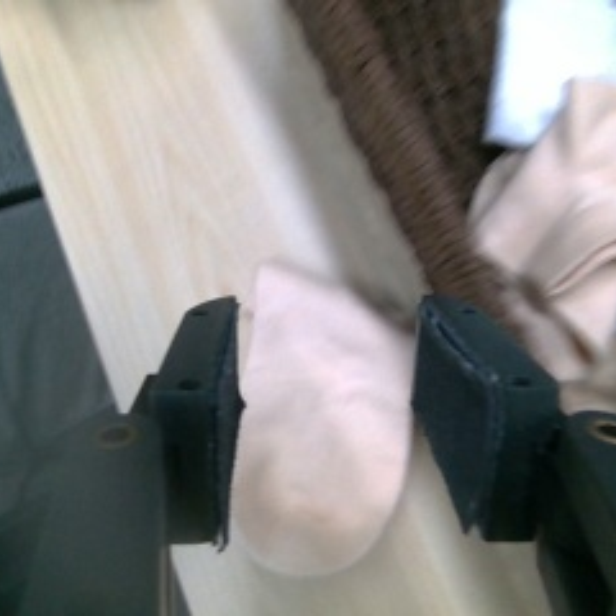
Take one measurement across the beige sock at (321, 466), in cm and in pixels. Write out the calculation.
Actual size ~ 12.7 cm
Edges: (312, 573), (336, 289)
Apparent size = sqrt((336 - 312)**2 + (573 - 289)**2) = 285 px
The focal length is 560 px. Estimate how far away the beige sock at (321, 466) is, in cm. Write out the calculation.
Depth = focal length * actual size / apparent size = 560 * 12.7 / 285 = 25.0 cm
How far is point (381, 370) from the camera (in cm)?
25.4
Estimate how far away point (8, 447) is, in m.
0.379
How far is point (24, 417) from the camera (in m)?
0.385
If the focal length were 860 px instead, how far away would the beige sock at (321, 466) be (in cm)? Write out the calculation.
Depth = focal length * actual size / apparent size = 860 * 12.7 / 285 = 38.3 cm
